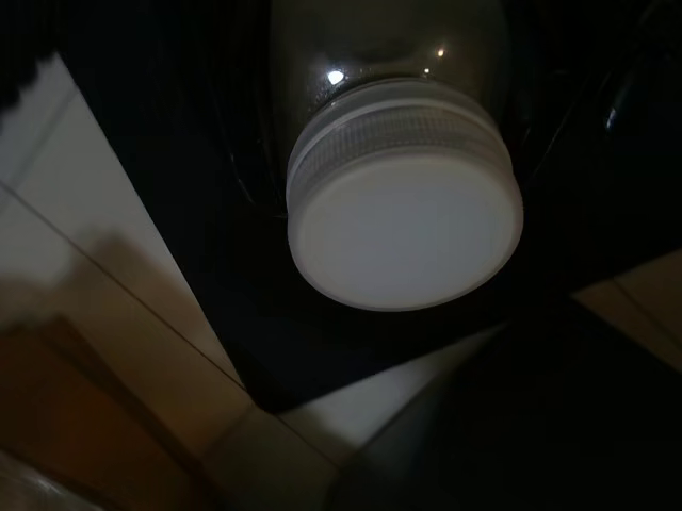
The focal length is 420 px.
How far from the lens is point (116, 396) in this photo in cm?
74.9

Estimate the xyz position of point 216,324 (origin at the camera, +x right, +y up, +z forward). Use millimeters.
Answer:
(-219, -110, 747)

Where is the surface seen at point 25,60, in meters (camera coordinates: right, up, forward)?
(-0.486, 0.311, 0.649)

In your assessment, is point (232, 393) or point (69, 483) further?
point (232, 393)

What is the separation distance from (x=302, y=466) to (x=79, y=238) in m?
0.586

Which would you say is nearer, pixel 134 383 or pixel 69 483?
pixel 69 483

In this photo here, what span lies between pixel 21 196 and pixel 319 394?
0.635m

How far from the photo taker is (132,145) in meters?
0.700

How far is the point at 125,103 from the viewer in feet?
2.251

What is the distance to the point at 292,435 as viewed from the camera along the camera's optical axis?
0.790 m

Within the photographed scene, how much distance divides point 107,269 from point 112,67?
13.39 inches

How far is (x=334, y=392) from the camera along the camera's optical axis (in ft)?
2.483

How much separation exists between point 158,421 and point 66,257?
0.346 metres

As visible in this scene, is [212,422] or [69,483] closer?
[69,483]

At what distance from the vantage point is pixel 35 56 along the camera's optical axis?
652 mm

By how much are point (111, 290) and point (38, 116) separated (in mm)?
316

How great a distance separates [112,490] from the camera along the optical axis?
56.8 centimetres

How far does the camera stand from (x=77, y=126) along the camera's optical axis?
0.714 m

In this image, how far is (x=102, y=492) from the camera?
0.552m

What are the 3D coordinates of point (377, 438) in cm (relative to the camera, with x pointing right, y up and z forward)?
(6.7, -31.9, 76.3)

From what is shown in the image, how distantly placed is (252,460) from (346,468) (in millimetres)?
184
